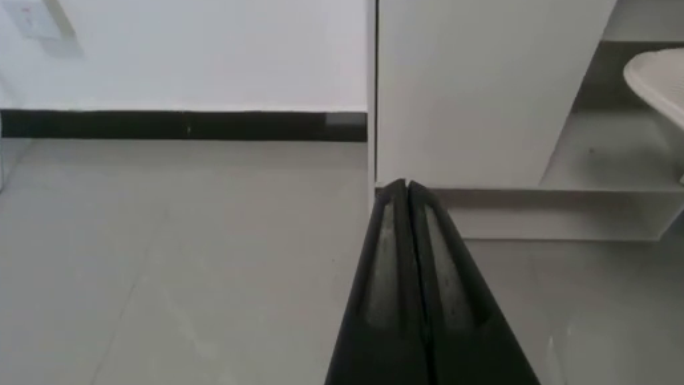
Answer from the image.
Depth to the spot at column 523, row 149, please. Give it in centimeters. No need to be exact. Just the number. 63
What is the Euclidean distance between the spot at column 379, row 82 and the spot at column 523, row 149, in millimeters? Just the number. 244
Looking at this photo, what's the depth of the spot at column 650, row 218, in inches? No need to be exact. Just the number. 31
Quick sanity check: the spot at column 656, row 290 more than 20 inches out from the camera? yes
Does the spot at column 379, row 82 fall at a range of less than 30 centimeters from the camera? no
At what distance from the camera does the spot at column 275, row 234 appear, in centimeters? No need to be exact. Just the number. 83
